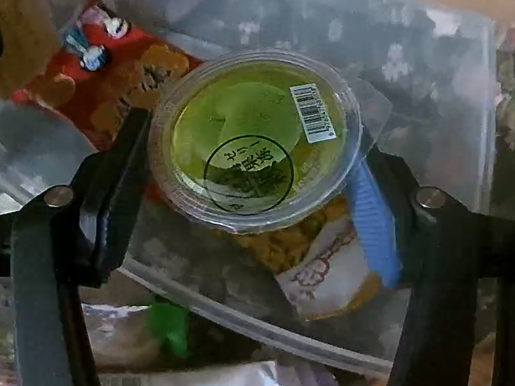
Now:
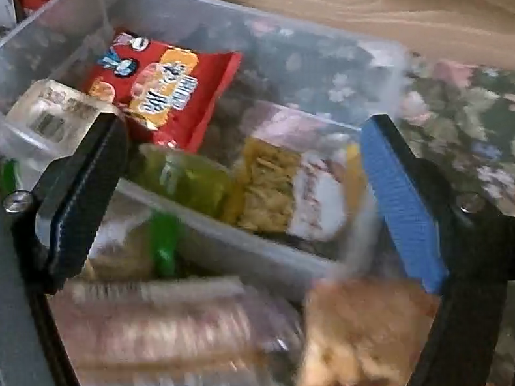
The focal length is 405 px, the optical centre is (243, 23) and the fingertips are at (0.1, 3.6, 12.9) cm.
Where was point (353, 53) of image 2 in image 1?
[410, 18]
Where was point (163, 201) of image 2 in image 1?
[163, 275]
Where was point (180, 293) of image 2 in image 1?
out of view
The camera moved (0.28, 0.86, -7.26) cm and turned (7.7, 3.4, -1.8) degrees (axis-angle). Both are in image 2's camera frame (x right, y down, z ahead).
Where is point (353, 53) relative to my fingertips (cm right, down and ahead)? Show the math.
In image 1: (410, 18)
Lens distortion: too large to triangulate
Depth by eye ≈ 25.9 cm
Right of the camera ≈ 7.3 cm
Down from the camera ≈ 2.0 cm
From the fingertips = (right, down, depth) - fingertips = (7.3, 2.0, 25.9) - (0.1, 3.6, 12.9) = (7.2, -1.6, 13.0) cm
Between the fingers? no
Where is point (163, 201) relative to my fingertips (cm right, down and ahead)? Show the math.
In image 1: (163, 275)
Lens distortion: too large to triangulate
Depth by eye ≈ 15.7 cm
Right of the camera ≈ -3.4 cm
Down from the camera ≈ 7.6 cm
From the fingertips = (right, down, depth) - fingertips = (-3.4, 7.6, 15.7) - (0.1, 3.6, 12.9) = (-3.5, 4.0, 2.8) cm
Between the fingers? no
